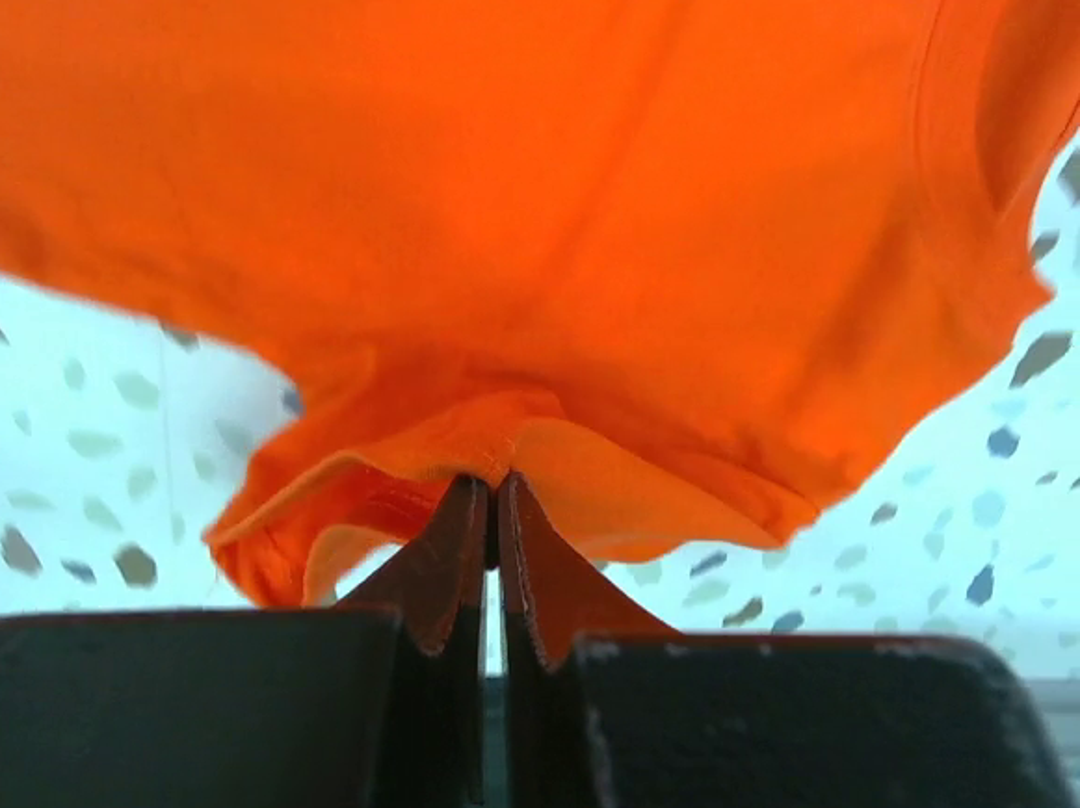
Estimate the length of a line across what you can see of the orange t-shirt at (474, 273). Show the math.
Real size ≈ 33.1 cm
Edge pixels: (13, 273), (1030, 273)
Size in pixels = 1030 - 13 = 1017 px
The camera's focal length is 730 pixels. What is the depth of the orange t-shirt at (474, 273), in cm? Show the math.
Distance from the camera = focal length × real size / size in pixels = 730 × 33.1 / 1017 = 23.8 cm
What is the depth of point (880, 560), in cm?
30.7
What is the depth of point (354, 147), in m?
0.213
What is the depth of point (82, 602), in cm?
27.6
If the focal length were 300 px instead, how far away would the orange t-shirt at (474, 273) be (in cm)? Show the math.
Distance from the camera = focal length × real size / size in pixels = 300 × 33.1 / 1017 = 9.8 cm
